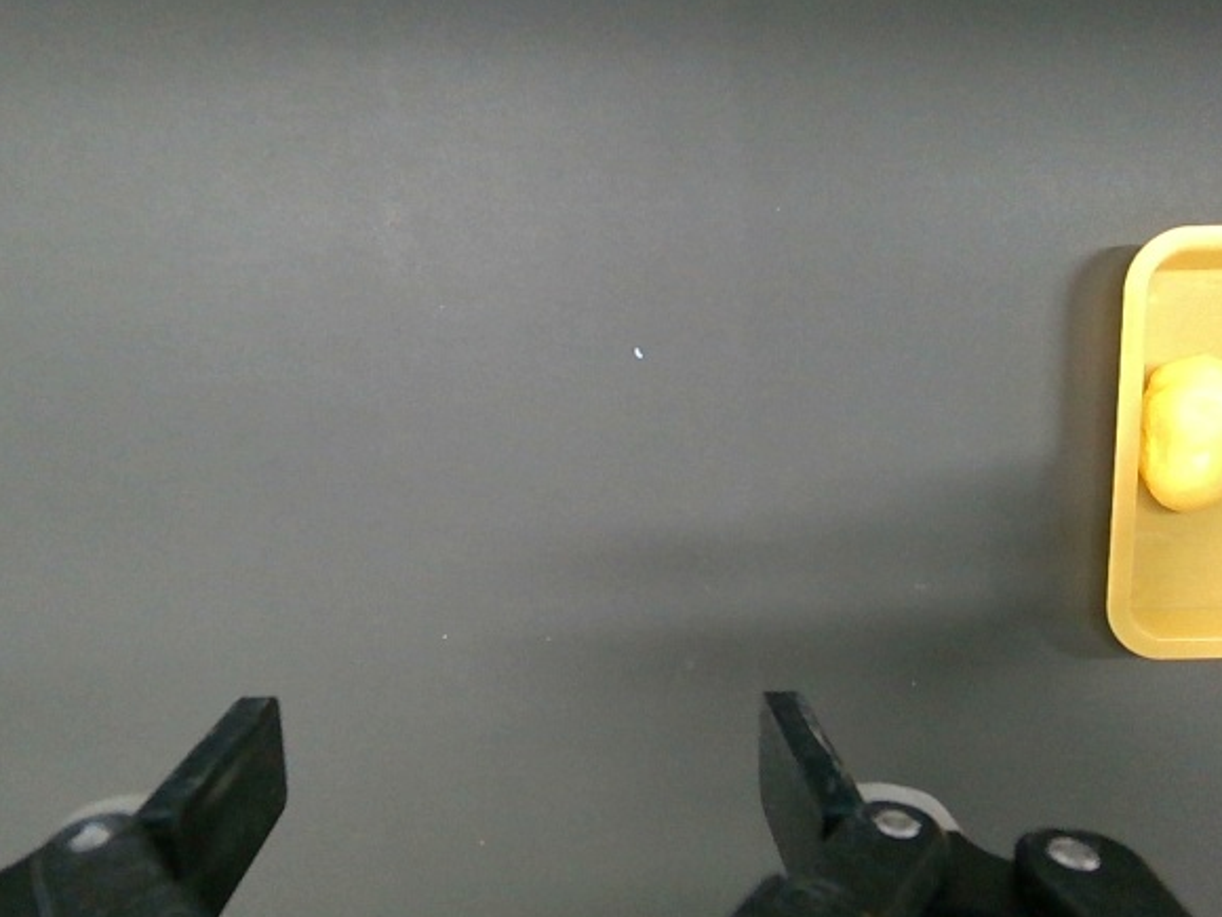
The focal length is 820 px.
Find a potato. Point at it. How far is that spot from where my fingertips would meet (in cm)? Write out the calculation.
Where the fingertips would meet: at (524, 748), depth ≈ 16.4 cm
Potato: at (1193, 431), depth ≈ 47.1 cm
Ahead = object depth - fingertip depth = 47.1 - 16.4 = 30.7 cm
Right of the fingertips ≈ 37.0 cm
Down from the fingertips ≈ -6.7 cm
Straight-line distance = sqrt(ahead^2 + right^2 + down^2) = sqrt(30.7^2 + 37.0^2 + (-6.7)^2) = 48.5 cm
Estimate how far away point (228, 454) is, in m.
0.51
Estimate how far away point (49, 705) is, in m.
0.53
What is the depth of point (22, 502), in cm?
51.7
